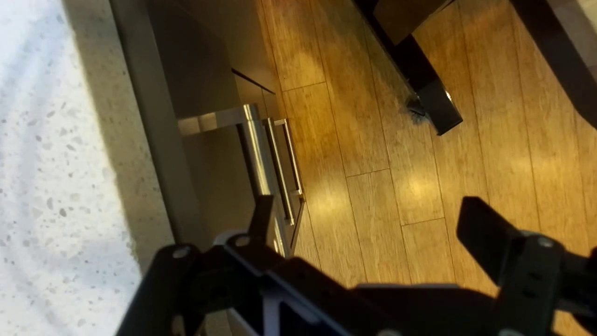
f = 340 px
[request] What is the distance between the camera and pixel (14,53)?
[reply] The camera is 0.134 m from pixel (14,53).
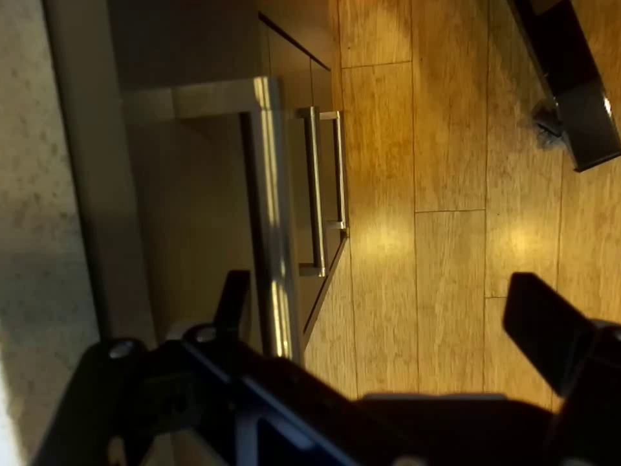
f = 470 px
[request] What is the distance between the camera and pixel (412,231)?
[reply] The camera is 0.996 m from pixel (412,231).
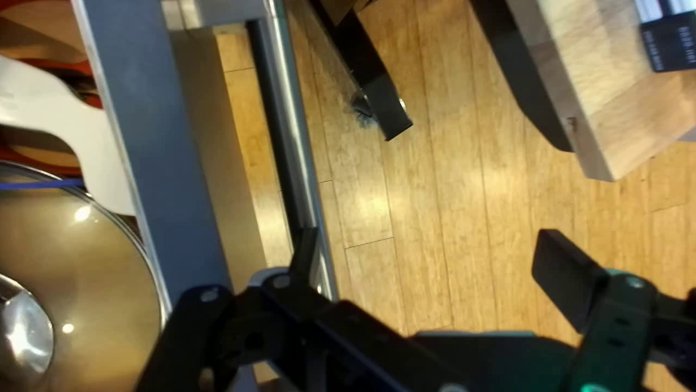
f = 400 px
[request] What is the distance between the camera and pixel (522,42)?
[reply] The camera is 0.314 m from pixel (522,42).
